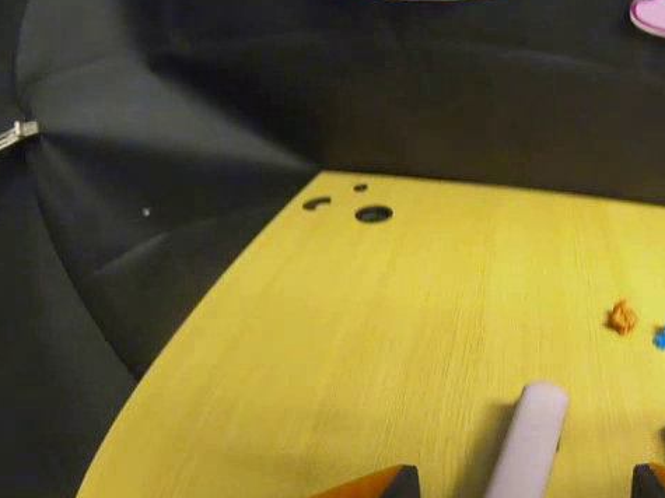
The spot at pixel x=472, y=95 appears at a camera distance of 20.2 in.
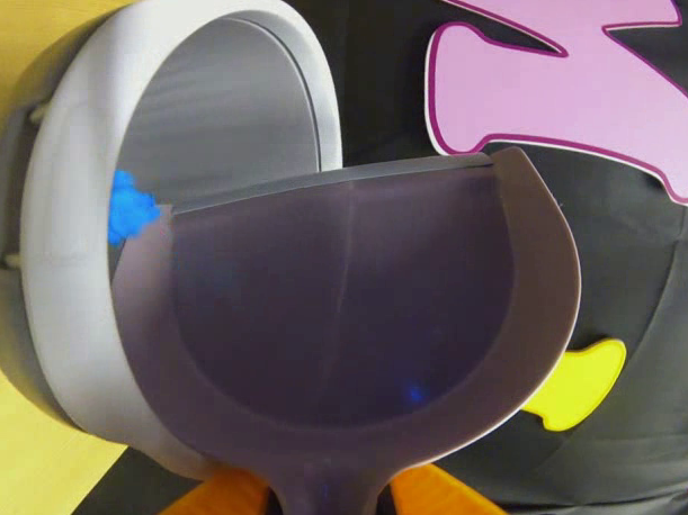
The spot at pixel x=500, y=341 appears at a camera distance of 5.5 in.
